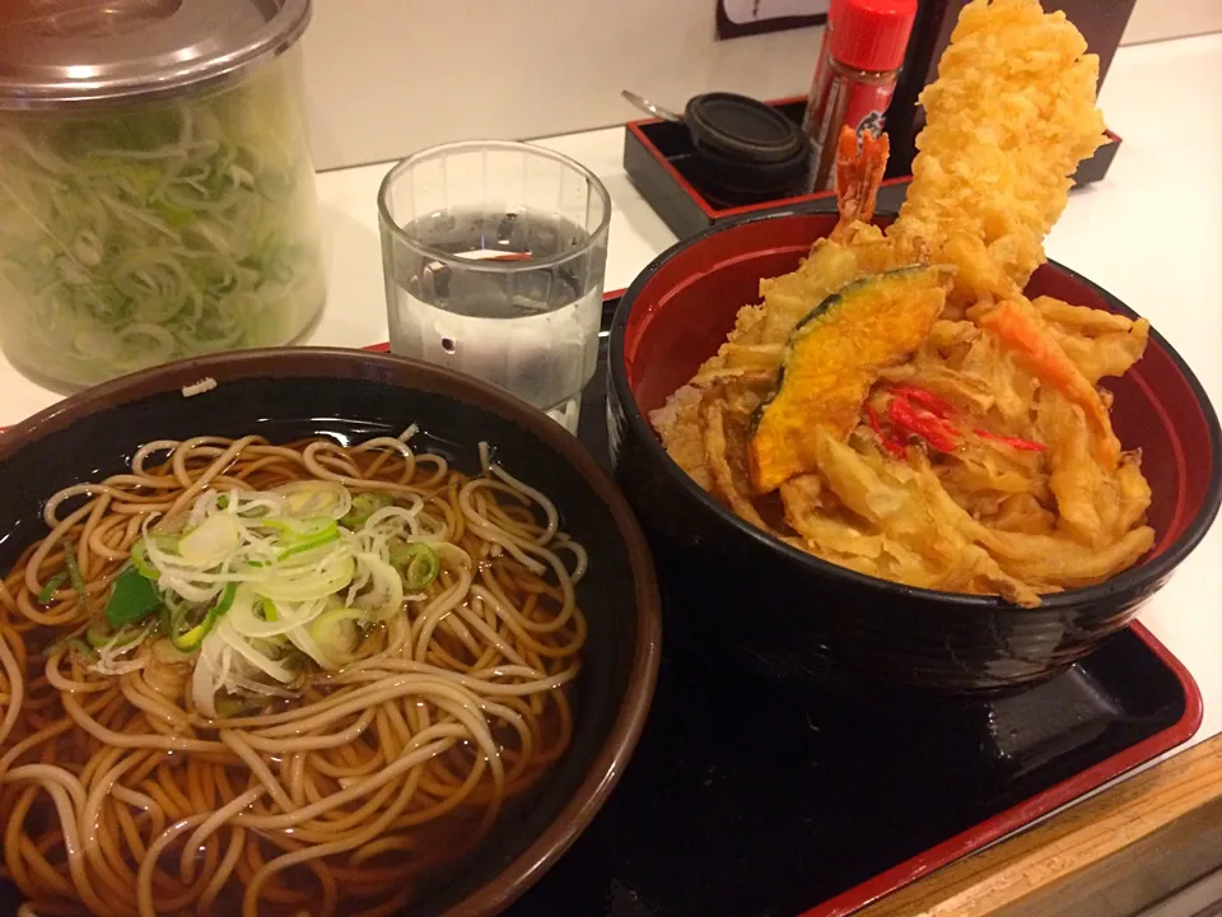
Q1. The black lid @ (x=742, y=127) — real length?
A1. ~4.9cm

Q2. what is distance of the black lid @ (x=742, y=127) to the camera
A2. ~55.2cm

